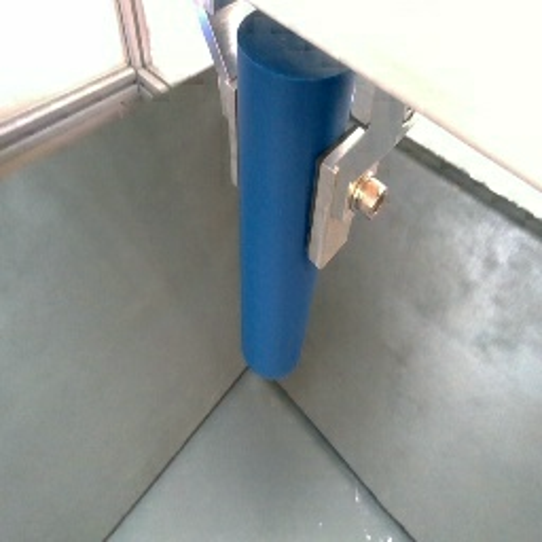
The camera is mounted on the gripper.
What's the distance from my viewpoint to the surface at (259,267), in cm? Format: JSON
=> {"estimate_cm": 16.1}
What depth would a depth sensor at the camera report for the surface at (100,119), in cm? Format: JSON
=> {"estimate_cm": 67.0}
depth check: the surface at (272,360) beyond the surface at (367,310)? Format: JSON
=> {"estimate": false}
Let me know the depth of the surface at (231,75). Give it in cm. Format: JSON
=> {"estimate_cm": 13.1}
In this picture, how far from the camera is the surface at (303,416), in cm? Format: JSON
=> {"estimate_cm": 32.1}
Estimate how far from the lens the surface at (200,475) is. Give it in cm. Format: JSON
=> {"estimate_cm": 29.1}
